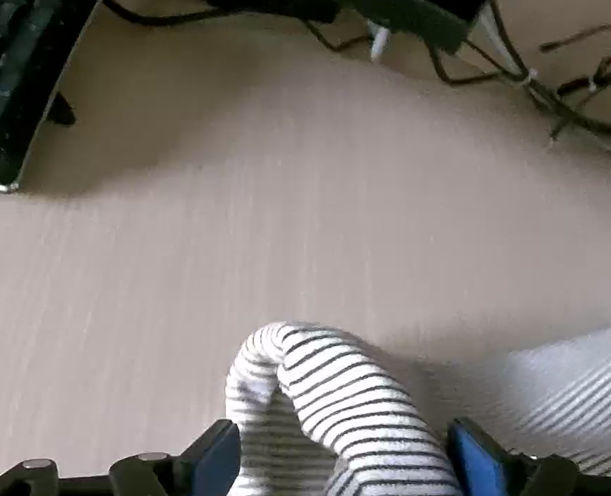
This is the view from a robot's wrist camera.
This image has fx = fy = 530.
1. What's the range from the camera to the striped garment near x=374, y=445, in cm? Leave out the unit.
12.4
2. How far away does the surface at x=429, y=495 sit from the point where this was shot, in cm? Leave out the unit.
11.7
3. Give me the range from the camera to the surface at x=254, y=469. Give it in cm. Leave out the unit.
13.6
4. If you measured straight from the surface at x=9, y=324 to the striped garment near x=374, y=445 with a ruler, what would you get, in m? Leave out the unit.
0.125
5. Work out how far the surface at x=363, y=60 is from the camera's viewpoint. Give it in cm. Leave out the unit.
37.8
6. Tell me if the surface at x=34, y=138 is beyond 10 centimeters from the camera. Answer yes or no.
yes
